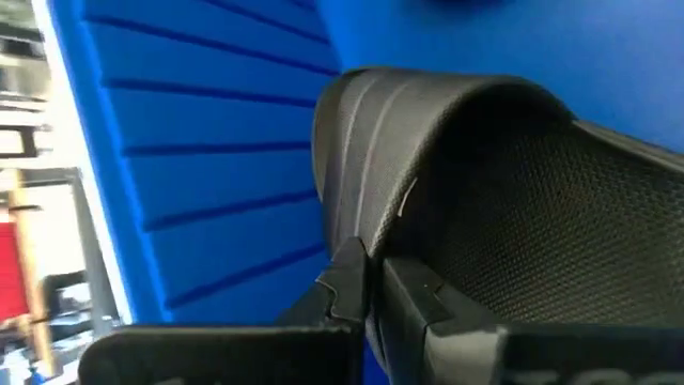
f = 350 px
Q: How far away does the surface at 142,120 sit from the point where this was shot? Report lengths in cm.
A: 14.4 centimeters.
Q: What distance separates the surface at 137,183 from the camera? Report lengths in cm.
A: 13.4 centimeters.
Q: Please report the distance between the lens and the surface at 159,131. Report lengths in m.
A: 0.149 meters.
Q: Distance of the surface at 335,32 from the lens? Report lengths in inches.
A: 11.2 inches.
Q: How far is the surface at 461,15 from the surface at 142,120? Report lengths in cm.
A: 20.4 centimeters.
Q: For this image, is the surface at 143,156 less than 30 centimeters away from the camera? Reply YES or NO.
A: YES.
